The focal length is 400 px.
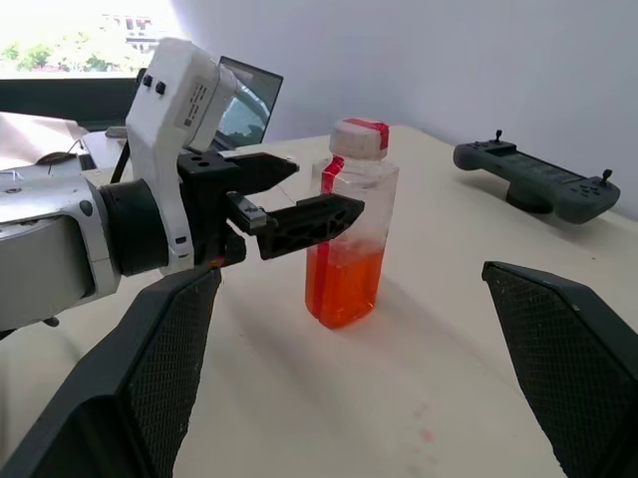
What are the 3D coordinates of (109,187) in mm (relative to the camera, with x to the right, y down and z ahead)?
(-104, -26, 195)

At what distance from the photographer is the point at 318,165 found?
0.872ft

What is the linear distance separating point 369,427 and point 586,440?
202 mm

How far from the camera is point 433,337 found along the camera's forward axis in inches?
12.53

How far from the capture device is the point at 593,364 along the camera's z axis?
0.212 feet

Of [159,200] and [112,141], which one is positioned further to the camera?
[112,141]

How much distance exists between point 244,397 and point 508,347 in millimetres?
206

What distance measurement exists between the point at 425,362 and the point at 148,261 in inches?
8.21

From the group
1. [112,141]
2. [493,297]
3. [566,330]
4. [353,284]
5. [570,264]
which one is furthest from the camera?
[112,141]

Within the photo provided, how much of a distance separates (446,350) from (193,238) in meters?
0.21

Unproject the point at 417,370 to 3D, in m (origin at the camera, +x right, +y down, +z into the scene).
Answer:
(0.073, 0.097, 0.287)

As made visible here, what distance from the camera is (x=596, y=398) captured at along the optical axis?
2.51 inches

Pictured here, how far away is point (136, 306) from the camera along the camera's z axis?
74mm

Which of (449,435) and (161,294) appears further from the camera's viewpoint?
(449,435)

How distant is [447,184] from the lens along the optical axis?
588mm

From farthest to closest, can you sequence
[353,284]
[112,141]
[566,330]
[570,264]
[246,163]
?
1. [112,141]
2. [570,264]
3. [353,284]
4. [246,163]
5. [566,330]

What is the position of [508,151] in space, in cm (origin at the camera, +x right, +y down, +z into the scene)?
(27.9, -12.7, 57.1)

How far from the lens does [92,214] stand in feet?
0.57

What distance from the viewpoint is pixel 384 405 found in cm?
26.1

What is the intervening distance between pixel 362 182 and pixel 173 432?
209 millimetres

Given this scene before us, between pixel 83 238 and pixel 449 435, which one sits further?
pixel 449 435

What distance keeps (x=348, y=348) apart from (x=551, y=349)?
236mm

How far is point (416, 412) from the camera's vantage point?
0.26m
